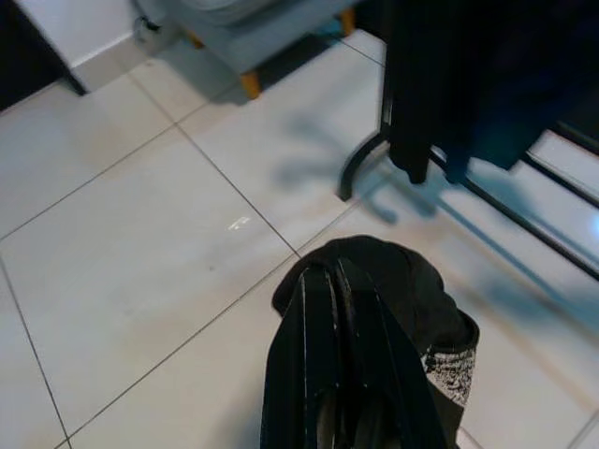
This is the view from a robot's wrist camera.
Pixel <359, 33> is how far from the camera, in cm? 113.9 centimeters
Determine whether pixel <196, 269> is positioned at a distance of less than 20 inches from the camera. No
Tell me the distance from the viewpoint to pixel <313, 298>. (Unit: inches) 3.3 inches
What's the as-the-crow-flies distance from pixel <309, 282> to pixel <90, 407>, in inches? 32.2 inches
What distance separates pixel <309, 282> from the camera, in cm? 8.8 centimeters
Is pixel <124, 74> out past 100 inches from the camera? No
